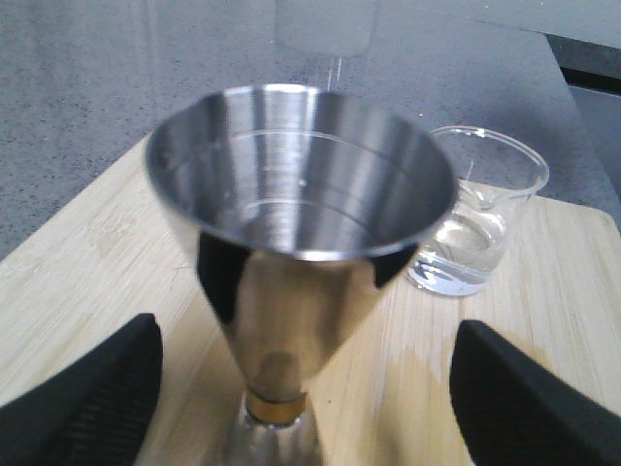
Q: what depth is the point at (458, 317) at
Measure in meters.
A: 0.202 m.
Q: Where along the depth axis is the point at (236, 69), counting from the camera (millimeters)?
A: 429 mm.
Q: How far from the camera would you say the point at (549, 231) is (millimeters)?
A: 260 mm.
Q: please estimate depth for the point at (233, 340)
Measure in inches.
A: 3.2 in.
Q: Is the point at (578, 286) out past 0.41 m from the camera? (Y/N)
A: N.
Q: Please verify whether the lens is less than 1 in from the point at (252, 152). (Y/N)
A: N.
